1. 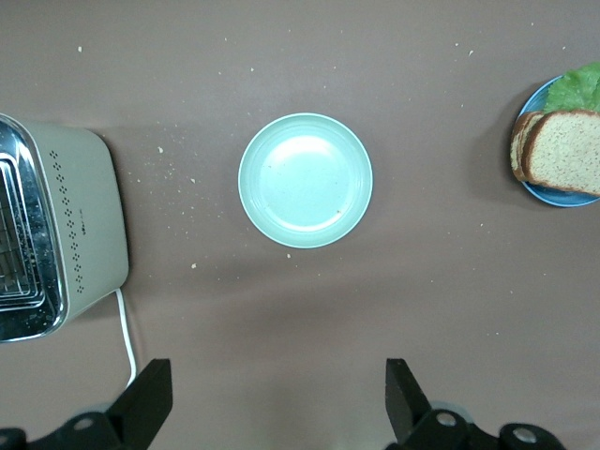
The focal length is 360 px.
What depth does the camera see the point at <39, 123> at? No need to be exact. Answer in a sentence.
It's 40 centimeters away.
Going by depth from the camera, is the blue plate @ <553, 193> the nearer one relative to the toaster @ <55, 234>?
No.
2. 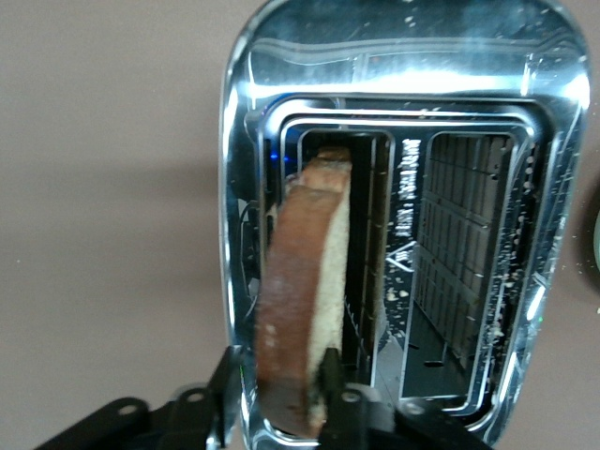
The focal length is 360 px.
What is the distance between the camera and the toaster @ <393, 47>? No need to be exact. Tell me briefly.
Depth: 13 centimeters.
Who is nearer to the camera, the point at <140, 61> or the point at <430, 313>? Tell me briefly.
The point at <430, 313>, by the look of it.
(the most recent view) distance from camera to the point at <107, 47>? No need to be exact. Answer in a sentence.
The depth is 28 centimeters.
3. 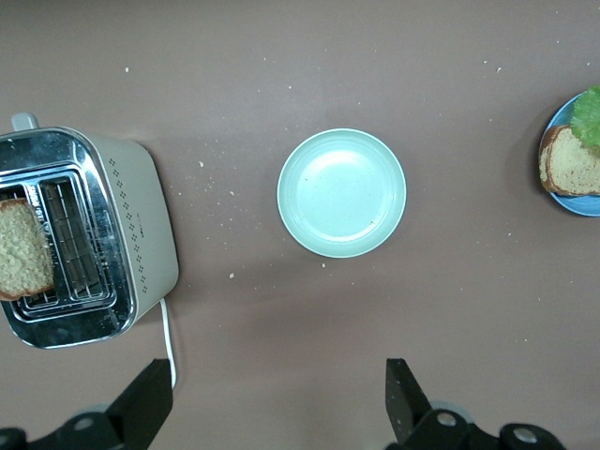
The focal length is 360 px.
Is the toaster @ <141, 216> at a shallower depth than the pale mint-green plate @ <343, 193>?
Yes.
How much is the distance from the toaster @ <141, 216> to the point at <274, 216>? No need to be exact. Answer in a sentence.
My estimate is 20 centimeters.
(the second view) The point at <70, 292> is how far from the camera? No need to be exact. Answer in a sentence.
The point at <70, 292> sits about 34 centimeters away.
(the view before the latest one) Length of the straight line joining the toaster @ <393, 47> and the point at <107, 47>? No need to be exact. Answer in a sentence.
It's about 25 centimeters.
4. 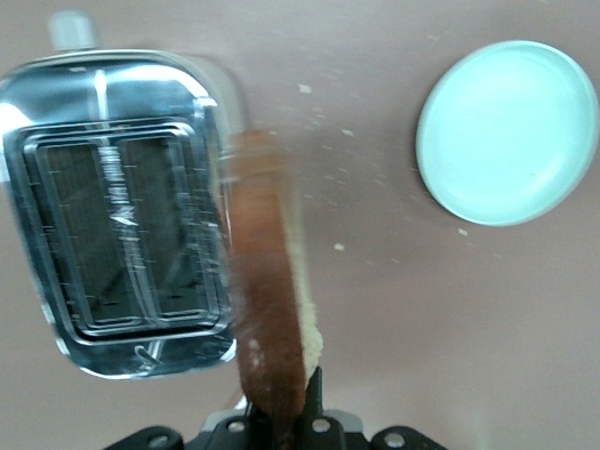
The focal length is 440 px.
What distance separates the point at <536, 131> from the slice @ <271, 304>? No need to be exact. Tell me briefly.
About 48 centimeters, straight-line.
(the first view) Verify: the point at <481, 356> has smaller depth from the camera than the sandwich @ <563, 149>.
No.
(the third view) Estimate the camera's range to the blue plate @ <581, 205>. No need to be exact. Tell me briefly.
57 centimeters from the camera.
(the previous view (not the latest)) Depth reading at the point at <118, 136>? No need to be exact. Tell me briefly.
Estimated at 56 centimeters.
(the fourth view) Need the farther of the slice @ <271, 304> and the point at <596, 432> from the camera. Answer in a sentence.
The point at <596, 432> is the farther one.
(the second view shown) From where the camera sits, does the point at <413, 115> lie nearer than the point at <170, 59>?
Yes.
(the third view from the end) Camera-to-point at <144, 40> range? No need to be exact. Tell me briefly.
Depth: 28 centimeters.
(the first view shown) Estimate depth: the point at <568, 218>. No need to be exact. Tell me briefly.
Around 58 centimeters.
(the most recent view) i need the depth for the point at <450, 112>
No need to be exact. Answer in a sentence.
It's roughly 47 centimeters from the lens.
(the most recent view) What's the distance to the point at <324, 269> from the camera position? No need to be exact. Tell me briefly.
Roughly 53 centimeters from the viewpoint.
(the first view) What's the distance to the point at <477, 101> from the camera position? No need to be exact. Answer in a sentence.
I'd say 55 centimeters.
